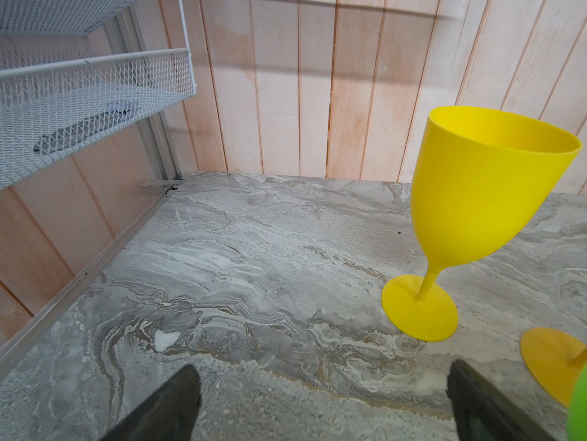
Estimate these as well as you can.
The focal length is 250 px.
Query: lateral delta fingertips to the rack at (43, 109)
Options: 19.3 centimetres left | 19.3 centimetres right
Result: 19.3 centimetres left
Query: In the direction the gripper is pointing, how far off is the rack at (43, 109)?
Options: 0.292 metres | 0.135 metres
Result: 0.135 metres
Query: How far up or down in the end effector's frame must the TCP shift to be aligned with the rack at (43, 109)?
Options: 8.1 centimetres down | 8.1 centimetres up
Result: 8.1 centimetres up
